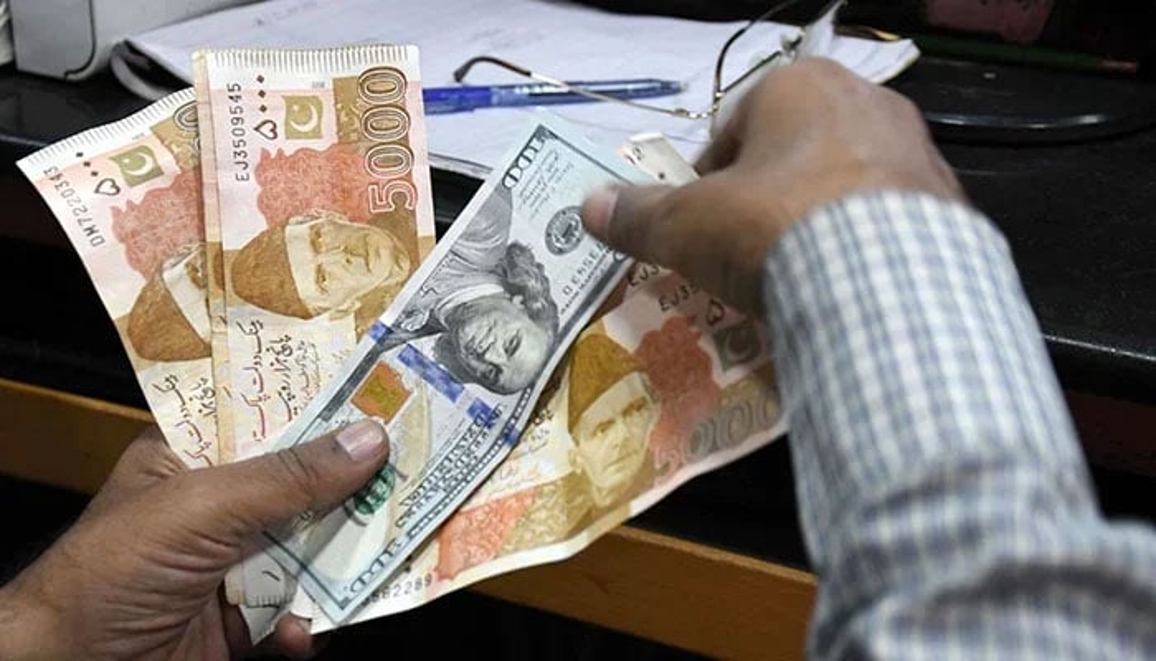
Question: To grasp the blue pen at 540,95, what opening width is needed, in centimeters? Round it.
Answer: The blue pen at 540,95 has a width of 1 centimeter.

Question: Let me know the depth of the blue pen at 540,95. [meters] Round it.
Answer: The range from the camera to the blue pen at 540,95 is 0.98 meters.

